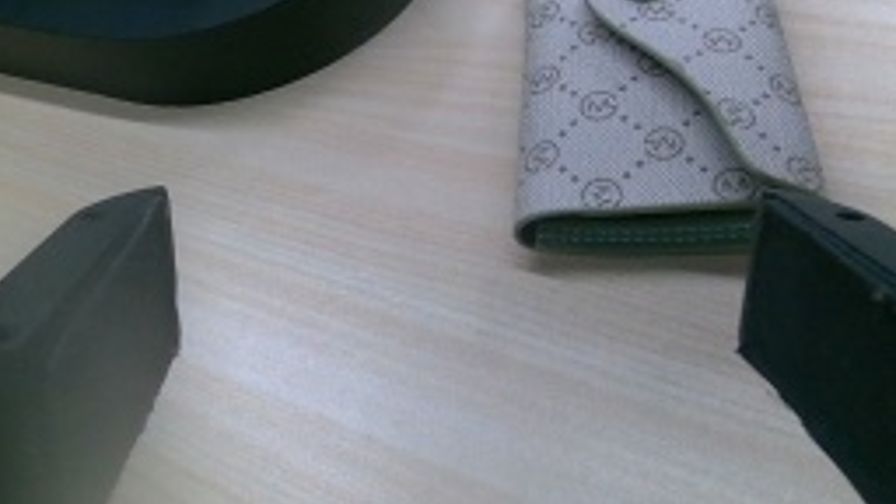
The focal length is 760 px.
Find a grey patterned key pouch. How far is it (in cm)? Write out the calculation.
Location: (663, 110)
Endpoints: (522, 126), (785, 53)
Size in the image = √((785 - 522)² + (126 - 53)²) = 273 px
True size ≈ 6.2 cm
Distance = focal length · true size / size in the image = 760 · 6.2 / 273 = 17.3 cm
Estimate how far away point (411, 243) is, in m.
0.194
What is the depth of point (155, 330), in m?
0.091
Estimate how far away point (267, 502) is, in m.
0.161
